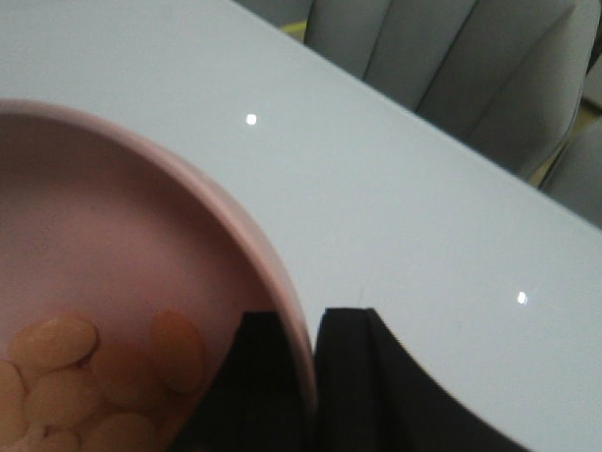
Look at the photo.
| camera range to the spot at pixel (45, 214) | 147 millimetres |
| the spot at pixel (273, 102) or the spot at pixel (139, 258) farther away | the spot at pixel (273, 102) |
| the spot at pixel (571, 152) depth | 717 millimetres |
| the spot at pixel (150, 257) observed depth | 154 millimetres |
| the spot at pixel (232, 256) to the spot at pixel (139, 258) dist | 34 millimetres |
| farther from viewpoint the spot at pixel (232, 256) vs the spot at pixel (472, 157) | the spot at pixel (472, 157) |
